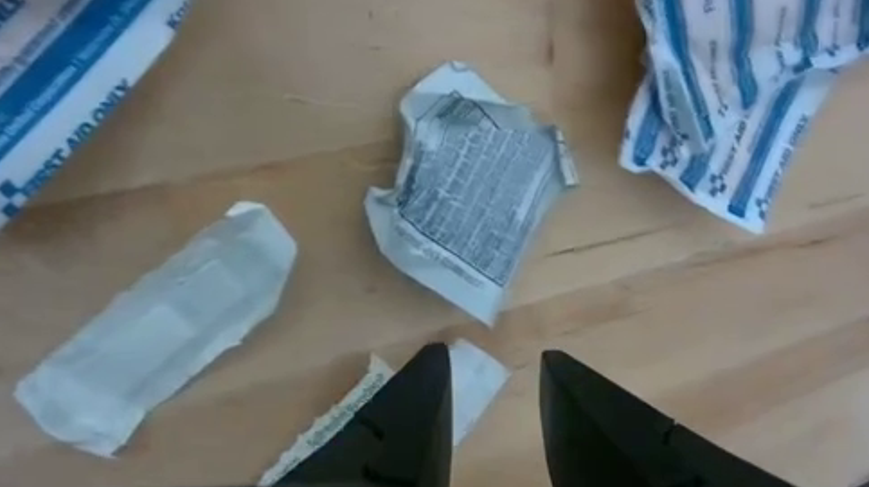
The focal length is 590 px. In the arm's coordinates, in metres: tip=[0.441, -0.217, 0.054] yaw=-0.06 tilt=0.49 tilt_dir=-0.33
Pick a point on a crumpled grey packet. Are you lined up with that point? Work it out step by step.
Crumpled grey packet: at (472, 185)
Where the gripper would land: (430, 298)
Gap right in the image ≈ 0.008 m
Gap up in the image ≈ 0.028 m
Image right, in the arm's axes = (cos(yaw), sin(yaw)) = (cos(-0.06), sin(-0.06)) = (0.998, -0.060)
Image up, in the arm's axes = (-sin(yaw), cos(yaw)) = (0.060, 0.998)
Move = gap right · image right + gap up · image up = 0.008 · (0.998, -0.060) + 0.028 · (0.060, 0.998) = (0.010, 0.027) m
Target = tip + move = (0.441, -0.217) + (0.010, 0.027) = (0.451, -0.190) m
Length of the move = √(0.010² + 0.027²) = 0.029 m
Lined up (within 0.02 m)? 0.029 ≥ 0.02, so no
